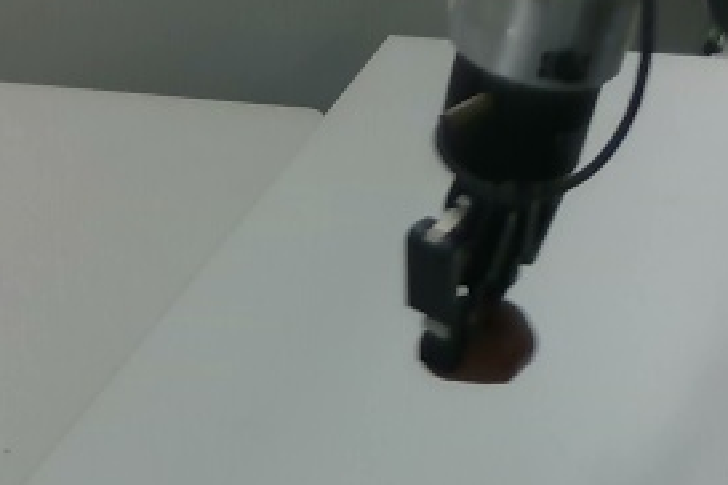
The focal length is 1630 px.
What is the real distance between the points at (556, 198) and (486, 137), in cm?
11.3
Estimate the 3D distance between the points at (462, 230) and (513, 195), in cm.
3.3
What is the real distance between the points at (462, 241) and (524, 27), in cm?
12.7
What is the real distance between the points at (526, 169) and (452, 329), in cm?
10.9
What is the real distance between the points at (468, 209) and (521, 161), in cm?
3.8
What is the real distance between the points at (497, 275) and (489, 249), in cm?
6.1
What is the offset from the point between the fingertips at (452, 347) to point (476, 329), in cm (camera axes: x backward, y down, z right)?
-0.9, -1.1, 1.5
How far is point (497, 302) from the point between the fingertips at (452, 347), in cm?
3.6
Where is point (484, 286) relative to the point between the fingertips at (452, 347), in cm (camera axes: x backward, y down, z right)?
0.7, -3.4, 1.7
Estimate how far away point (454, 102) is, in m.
0.808
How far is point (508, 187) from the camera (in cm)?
83.7
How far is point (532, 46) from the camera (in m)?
0.758
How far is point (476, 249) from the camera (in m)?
0.848
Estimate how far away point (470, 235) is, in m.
0.835
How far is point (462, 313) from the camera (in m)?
0.868
